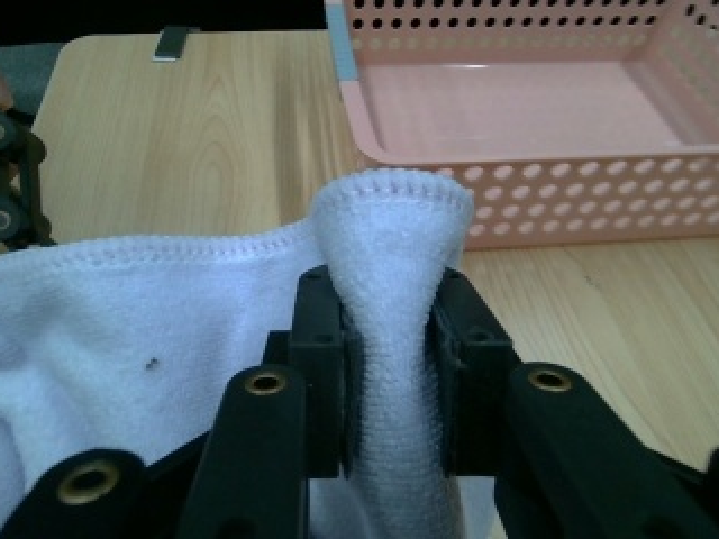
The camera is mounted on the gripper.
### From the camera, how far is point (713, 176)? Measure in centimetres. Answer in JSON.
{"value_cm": 26.5}

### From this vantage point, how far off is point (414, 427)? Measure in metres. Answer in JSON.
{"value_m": 0.078}

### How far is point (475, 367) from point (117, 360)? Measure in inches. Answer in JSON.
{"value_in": 2.8}

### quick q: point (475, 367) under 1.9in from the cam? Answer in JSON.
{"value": false}

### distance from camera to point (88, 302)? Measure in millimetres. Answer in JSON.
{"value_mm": 98}

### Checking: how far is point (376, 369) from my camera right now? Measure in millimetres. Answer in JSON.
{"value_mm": 79}

